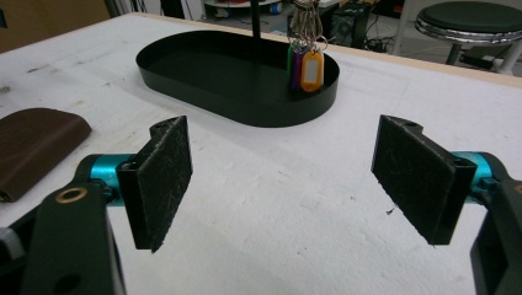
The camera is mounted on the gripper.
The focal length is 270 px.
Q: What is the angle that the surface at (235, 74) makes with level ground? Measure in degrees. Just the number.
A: 0
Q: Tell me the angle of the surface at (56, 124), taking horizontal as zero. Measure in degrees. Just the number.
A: 5
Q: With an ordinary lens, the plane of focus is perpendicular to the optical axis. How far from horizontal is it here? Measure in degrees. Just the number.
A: 48
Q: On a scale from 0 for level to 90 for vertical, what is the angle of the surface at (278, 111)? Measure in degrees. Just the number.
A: 87
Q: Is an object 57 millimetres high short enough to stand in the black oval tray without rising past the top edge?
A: no
